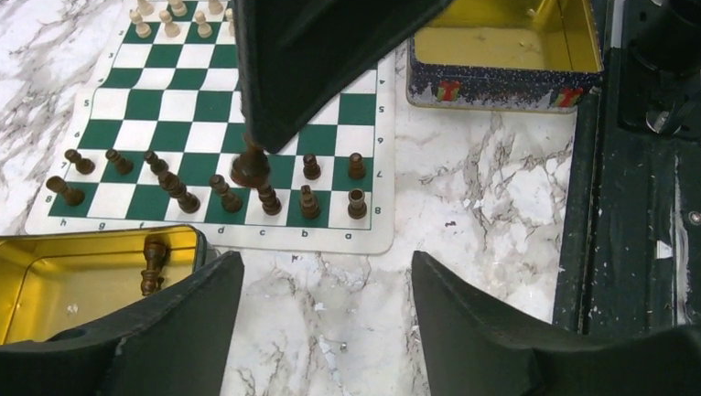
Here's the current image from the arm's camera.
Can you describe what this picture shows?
A gripper's dark fingers are seen above a green and white chessboard with light and dark pieces, on a marble-patterned surface with open gold-coloured tins nearby.
How far into the scene is the gold tin @ column 45, row 279, counting from the camera in cm? Just the number.
32.9
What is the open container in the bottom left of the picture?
A gold-coloured tin
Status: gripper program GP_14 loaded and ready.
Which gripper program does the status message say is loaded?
GP_14
Does the spot at column 130, row 43 or the spot at column 483, row 264 sit farther from the camera?
spot at column 130, row 43
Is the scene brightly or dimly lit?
Brightly lit
